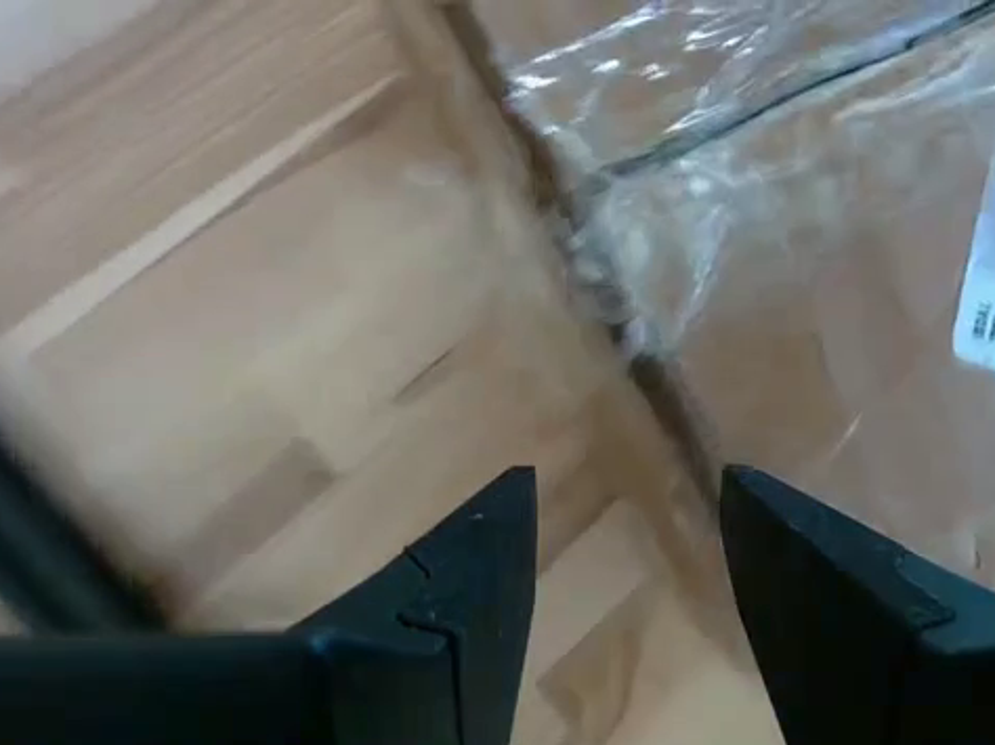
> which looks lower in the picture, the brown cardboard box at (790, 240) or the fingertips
the fingertips
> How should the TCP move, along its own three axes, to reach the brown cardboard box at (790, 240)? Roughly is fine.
64 mm to the right, 22 mm up, 143 mm forward
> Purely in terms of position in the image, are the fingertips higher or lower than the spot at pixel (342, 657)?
higher
